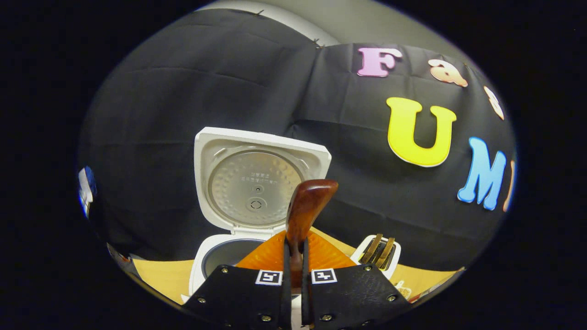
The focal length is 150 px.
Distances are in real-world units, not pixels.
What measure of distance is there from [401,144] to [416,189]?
226mm

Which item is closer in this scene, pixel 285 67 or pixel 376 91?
pixel 376 91

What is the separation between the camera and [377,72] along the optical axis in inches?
20.62

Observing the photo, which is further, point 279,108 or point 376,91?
point 279,108

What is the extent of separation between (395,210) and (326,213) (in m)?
0.35

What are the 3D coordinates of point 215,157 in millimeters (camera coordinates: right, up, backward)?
(-120, 18, -205)

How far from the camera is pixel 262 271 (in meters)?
0.06

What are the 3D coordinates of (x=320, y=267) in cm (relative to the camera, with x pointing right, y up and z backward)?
(1.7, -7.4, -7.4)

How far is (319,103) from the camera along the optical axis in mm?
735

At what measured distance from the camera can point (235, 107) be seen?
75.5 centimetres

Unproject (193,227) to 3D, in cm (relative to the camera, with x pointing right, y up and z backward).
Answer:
(-65.7, -44.5, -72.2)

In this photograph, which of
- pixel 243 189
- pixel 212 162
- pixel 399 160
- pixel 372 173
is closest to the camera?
pixel 212 162

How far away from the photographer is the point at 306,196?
0.09m

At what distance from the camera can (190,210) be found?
0.72m

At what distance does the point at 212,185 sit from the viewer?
0.22 meters

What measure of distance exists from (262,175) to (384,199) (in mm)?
559

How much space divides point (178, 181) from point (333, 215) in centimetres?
89.7

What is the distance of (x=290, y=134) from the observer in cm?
85.6

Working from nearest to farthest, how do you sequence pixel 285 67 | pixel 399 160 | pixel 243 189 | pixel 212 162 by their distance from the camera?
pixel 212 162 < pixel 243 189 < pixel 399 160 < pixel 285 67

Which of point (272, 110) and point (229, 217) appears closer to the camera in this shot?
point (229, 217)

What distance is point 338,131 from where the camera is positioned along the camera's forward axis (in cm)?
66.9

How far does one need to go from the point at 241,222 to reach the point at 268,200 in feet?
0.27

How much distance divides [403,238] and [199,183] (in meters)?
0.76
